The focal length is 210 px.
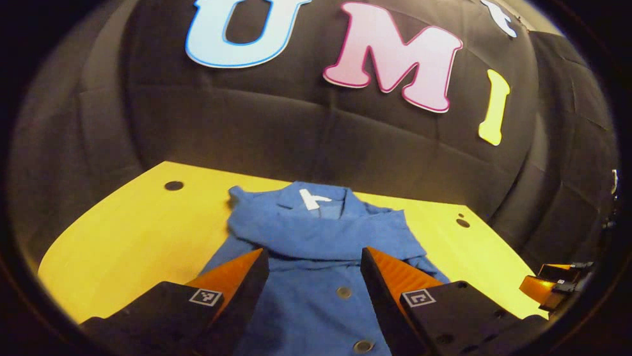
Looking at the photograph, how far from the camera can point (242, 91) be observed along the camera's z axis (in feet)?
1.55

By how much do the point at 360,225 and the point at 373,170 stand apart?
25.6cm

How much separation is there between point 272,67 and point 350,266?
522 mm

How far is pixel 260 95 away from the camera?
18.87 inches

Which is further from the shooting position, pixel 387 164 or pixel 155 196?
pixel 387 164

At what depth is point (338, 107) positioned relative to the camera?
0.49 m

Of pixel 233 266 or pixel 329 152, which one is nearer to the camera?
pixel 233 266

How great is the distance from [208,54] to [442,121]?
0.68 m

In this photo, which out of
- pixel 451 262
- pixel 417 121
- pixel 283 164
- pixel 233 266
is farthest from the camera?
pixel 283 164

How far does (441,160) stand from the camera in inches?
21.24

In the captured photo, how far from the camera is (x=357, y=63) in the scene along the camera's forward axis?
0.42 metres

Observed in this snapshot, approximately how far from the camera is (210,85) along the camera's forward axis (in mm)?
453

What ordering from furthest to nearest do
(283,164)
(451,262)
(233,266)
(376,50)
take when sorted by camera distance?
(283,164) → (376,50) → (451,262) → (233,266)

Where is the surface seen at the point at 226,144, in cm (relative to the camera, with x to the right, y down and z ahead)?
(-26.2, -11.2, 55.0)

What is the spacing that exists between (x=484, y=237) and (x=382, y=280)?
0.60m

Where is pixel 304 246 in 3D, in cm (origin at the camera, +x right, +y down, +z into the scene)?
(-1.7, 11.6, 28.8)

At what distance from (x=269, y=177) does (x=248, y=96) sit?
0.28 m

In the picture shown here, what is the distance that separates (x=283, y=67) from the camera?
17.35 inches

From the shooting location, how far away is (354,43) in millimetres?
397

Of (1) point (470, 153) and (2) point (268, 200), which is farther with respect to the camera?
(1) point (470, 153)

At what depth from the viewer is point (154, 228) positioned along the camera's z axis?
0.26 meters

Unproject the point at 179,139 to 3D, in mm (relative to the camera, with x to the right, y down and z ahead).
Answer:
(-433, -140, 535)

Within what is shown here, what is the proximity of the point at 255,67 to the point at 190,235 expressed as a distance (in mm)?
459
